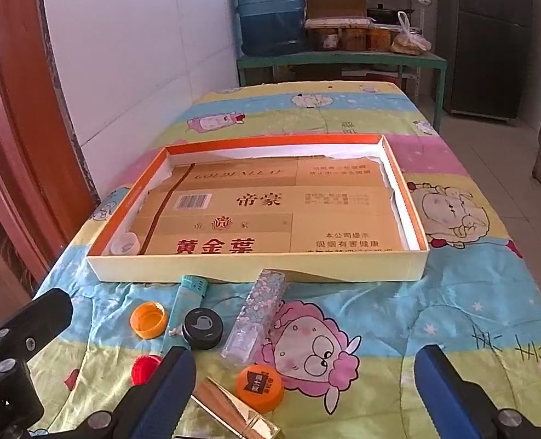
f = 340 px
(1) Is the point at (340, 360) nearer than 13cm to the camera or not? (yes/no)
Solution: No
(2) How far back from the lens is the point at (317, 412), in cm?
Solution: Approximately 17.9cm
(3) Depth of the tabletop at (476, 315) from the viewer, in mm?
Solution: Approximately 218mm
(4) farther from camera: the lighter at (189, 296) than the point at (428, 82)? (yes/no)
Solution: No
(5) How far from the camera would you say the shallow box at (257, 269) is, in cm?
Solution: Approximately 26.3cm
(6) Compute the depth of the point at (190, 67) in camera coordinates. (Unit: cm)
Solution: Approximately 79.2cm
